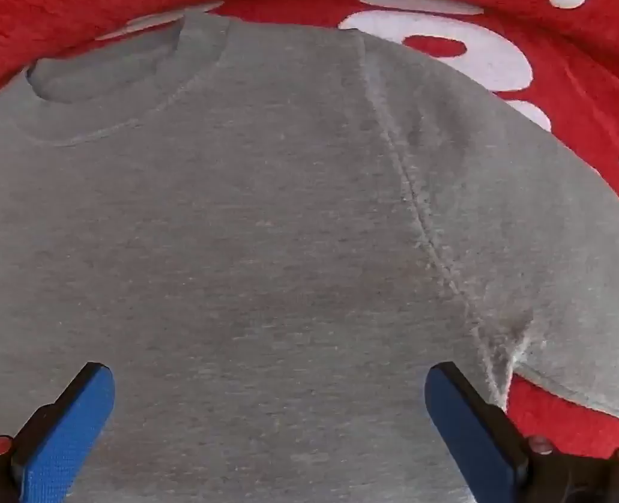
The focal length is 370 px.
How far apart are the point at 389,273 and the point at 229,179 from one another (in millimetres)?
90

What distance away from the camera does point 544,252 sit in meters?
0.177

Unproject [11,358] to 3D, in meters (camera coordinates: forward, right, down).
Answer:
(0.154, -0.168, 0.061)

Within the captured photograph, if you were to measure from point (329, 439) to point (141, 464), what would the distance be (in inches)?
3.57

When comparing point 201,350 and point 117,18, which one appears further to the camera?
point 117,18

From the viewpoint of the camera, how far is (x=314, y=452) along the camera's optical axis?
14.7cm

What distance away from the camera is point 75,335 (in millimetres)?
160

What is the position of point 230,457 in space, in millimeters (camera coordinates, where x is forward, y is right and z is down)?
(145, -34, 93)

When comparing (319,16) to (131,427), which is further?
(319,16)

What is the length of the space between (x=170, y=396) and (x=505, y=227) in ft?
0.615

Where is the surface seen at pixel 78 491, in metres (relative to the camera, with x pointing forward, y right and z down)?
(0.134, -0.116, 0.126)

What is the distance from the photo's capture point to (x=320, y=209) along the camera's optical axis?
0.177 metres

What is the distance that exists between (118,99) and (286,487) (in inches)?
9.45

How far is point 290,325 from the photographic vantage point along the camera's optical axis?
0.531ft

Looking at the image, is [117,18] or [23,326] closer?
[23,326]

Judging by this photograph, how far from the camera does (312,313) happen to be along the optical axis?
0.164 m

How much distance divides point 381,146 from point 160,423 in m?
0.175

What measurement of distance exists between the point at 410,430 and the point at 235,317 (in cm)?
9.7

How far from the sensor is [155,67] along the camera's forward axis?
20.6 centimetres

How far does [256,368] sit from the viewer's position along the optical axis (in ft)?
0.511

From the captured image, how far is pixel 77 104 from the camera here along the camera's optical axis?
0.200 m
